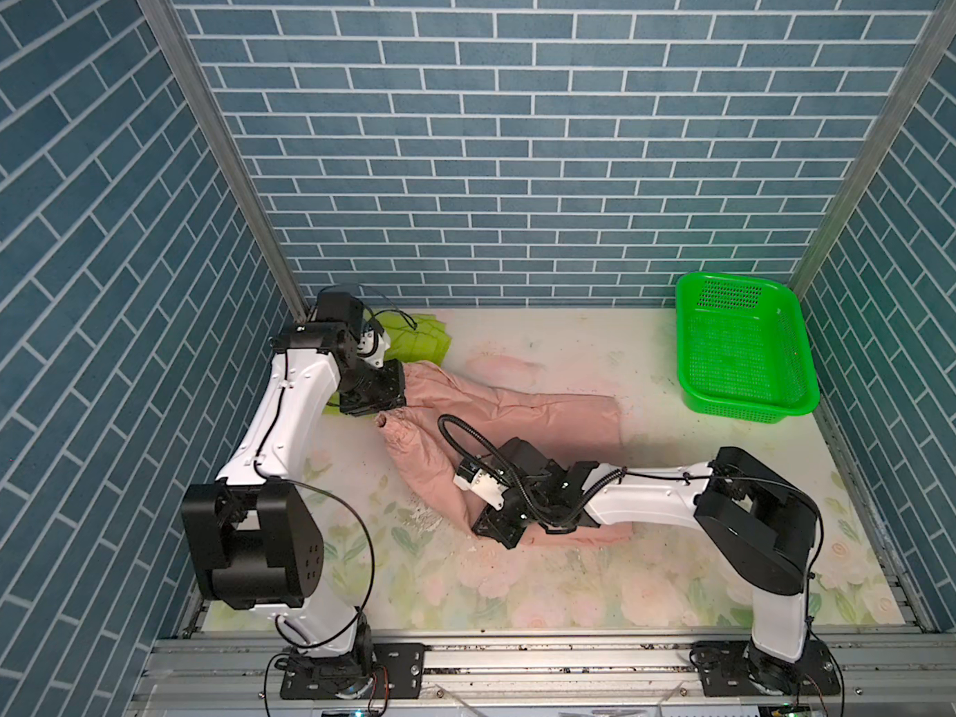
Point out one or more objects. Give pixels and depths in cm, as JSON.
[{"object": "green plastic basket", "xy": [744, 343], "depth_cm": 118.2}]
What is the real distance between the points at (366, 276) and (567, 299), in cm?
49.2
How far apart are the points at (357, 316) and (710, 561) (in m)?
0.698
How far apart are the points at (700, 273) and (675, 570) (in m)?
0.671
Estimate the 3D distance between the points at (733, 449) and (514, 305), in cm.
81.8
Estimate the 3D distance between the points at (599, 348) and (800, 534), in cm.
70.4
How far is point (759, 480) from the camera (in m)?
0.520
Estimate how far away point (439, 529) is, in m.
0.896
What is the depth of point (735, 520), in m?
0.491
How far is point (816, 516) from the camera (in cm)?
52.4
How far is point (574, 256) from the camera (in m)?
1.172
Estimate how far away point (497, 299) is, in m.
1.274
